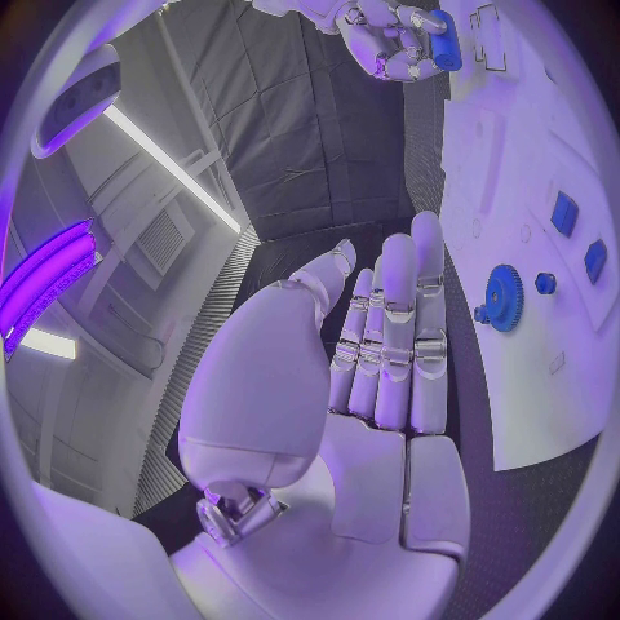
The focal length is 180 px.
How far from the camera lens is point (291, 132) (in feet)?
2.81

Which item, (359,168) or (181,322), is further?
(181,322)

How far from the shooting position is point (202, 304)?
1.36 meters

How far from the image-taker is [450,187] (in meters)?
0.24

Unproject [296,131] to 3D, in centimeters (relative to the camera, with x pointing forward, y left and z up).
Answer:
(84.5, 10.5, 87.8)

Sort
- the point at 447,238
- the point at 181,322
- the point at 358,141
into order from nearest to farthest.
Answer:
the point at 447,238 < the point at 358,141 < the point at 181,322

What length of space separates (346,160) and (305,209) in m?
0.43

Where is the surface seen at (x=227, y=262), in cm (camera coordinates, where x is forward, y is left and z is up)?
(153.2, 81.7, 37.7)

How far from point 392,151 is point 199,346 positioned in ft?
5.50

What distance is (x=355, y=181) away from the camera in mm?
1030

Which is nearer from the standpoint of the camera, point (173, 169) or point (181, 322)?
point (173, 169)

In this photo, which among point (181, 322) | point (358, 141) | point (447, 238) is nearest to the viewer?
point (447, 238)

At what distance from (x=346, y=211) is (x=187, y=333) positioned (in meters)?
1.49

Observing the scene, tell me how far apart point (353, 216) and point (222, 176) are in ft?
6.00

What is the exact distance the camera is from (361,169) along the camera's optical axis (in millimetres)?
968

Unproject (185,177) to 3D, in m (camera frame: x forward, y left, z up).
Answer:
(0.969, 0.973, 0.818)

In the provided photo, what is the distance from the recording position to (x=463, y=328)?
24.4 centimetres

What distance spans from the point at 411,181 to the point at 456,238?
1.400 ft

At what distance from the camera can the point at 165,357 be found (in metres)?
1.15

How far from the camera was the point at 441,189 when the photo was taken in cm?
28.8

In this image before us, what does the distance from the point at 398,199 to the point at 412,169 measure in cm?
65.7

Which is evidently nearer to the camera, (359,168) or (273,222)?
(359,168)

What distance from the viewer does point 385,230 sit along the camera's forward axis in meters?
1.15
